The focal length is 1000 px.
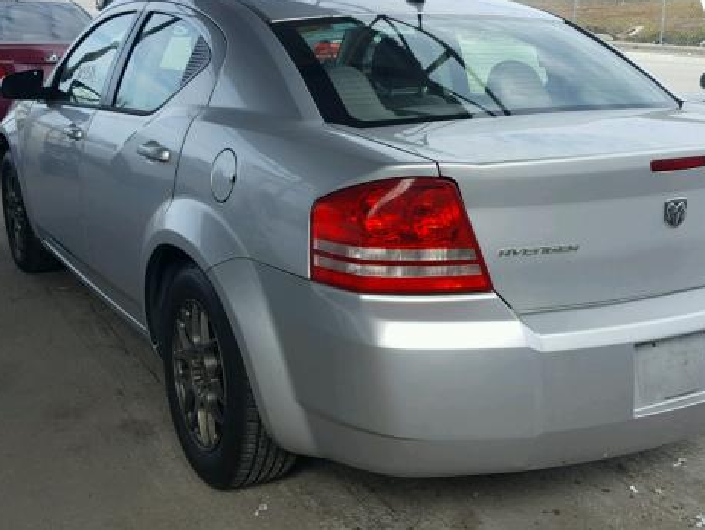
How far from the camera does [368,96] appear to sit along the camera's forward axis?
10.1 feet

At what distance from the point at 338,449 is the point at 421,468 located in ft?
0.79

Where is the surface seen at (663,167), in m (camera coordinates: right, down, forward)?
(0.84, -0.26, 2.66)

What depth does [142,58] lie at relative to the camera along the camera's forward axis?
3.93m

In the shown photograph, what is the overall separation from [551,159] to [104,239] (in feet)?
6.86

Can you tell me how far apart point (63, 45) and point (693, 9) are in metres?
23.5

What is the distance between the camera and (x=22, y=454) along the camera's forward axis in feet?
11.7

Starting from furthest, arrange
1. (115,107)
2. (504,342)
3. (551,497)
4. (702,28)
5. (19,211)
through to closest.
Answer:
(702,28), (19,211), (115,107), (551,497), (504,342)

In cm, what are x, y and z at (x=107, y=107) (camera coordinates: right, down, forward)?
(-98, -63, 407)

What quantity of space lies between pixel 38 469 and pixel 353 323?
151 cm

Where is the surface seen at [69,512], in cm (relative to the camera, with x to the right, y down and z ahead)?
(-87, 76, 316)

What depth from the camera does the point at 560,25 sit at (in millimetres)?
3964

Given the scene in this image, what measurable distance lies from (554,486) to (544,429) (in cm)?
71

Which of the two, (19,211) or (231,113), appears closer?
(231,113)

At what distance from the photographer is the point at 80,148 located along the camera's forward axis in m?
4.18

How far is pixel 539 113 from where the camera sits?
123 inches

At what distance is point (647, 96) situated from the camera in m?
3.48

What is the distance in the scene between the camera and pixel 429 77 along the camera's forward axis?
3.23 m

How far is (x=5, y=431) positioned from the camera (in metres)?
3.76

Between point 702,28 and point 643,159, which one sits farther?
point 702,28

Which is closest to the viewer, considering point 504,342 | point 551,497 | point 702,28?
point 504,342

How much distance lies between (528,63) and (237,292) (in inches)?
54.5
